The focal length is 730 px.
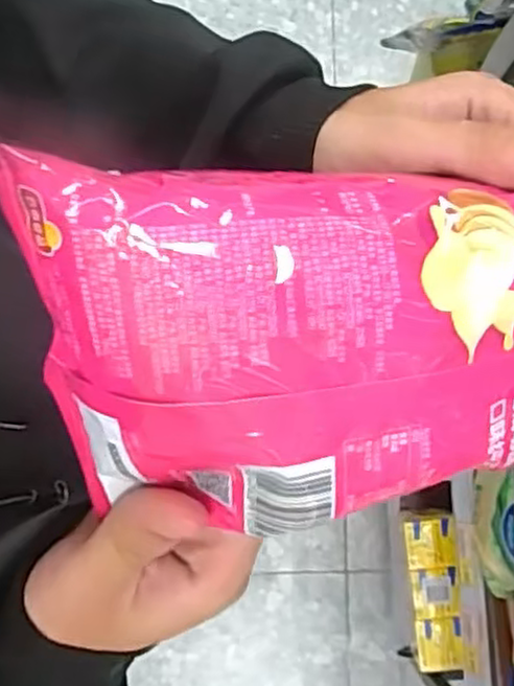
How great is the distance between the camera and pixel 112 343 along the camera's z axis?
191 millimetres

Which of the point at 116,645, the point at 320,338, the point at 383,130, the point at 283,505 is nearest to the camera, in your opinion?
the point at 320,338

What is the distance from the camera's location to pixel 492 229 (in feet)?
0.64

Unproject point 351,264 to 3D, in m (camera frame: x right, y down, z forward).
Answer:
(0.025, -0.021, 0.187)

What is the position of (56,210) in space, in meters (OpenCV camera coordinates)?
(-0.049, -0.033, 0.178)

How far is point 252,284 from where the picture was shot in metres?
0.18

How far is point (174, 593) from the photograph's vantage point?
0.839 feet

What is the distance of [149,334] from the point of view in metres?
0.19

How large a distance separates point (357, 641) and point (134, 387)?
4.000ft

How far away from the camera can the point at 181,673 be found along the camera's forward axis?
1309mm

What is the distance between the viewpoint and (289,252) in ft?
0.60

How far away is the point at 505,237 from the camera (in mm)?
195

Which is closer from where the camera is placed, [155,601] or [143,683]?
[155,601]

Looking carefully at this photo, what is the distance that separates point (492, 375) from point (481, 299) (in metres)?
0.03

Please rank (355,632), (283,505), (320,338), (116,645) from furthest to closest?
(355,632) → (116,645) → (283,505) → (320,338)

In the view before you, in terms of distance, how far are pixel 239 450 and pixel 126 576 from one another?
7.6 centimetres

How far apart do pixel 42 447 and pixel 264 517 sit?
14.1 cm

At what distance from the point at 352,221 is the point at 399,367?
4.1 centimetres

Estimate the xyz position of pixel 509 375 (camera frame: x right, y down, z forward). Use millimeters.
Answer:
(73, 9, 209)

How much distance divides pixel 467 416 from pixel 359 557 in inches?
45.56

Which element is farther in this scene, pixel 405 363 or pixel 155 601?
pixel 155 601

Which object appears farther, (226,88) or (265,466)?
(226,88)

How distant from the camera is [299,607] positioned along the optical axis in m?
1.31
